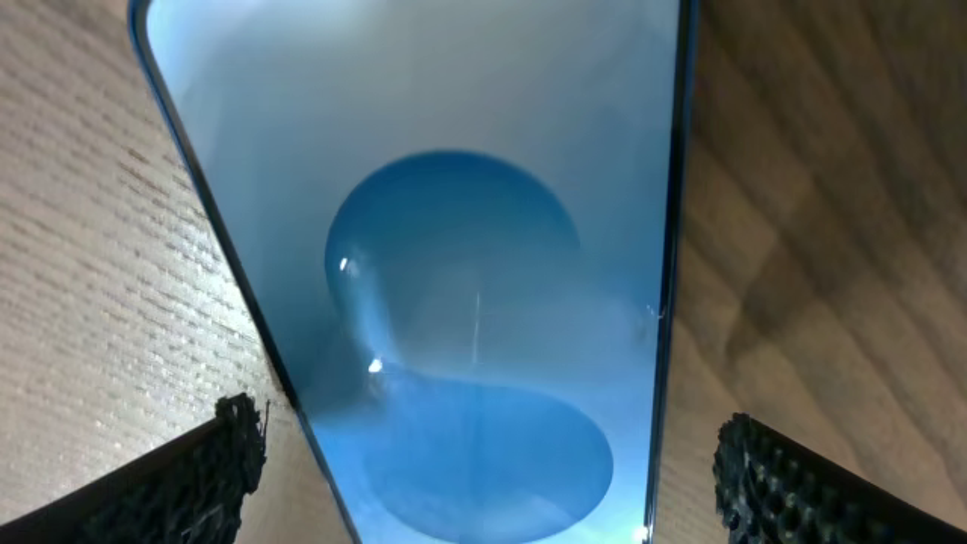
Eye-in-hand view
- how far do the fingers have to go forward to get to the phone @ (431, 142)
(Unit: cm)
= 0.6
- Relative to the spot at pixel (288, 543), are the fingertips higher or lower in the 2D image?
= higher
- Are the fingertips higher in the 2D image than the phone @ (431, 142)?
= no
